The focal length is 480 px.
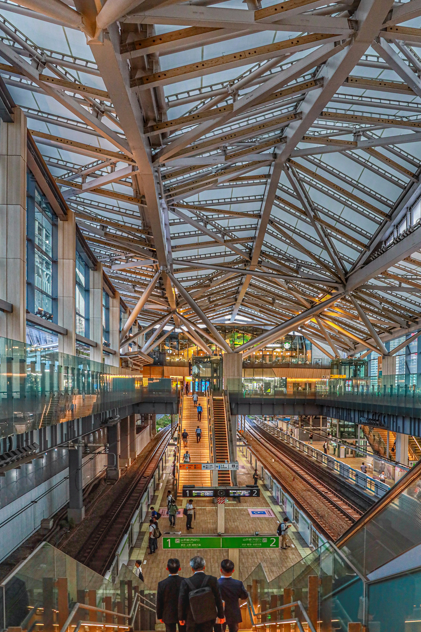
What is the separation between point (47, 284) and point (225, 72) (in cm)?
1160

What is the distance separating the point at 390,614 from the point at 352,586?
91cm

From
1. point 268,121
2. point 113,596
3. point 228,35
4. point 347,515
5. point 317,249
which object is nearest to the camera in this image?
point 113,596

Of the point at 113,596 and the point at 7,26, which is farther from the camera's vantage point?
the point at 7,26

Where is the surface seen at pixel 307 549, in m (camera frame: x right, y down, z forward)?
(3.77, 9.11, 18.82)

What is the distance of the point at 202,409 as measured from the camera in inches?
1297

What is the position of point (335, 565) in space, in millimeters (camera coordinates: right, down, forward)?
(1326, 2648, 5134)

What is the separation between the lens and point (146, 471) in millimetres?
34717

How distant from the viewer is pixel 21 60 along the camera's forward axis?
1216 cm

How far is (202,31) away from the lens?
9.67 metres

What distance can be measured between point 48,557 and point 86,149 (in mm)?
14236

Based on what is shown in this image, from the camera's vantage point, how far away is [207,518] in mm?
23283

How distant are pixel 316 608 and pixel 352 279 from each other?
26567 mm

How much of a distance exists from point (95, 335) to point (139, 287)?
1326 centimetres

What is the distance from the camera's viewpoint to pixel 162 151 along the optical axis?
50.4 ft

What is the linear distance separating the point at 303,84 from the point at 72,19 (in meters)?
7.94

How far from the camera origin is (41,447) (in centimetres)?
1116

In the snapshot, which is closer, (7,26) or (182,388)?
(7,26)

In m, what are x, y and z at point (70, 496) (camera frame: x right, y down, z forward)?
(-6.41, 8.27, 22.00)

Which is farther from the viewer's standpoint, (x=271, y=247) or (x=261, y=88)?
(x=271, y=247)

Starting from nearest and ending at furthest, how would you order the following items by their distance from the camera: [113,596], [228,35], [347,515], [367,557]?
[367,557]
[113,596]
[228,35]
[347,515]

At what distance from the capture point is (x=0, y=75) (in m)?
13.5

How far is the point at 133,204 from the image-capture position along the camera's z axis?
22452 mm
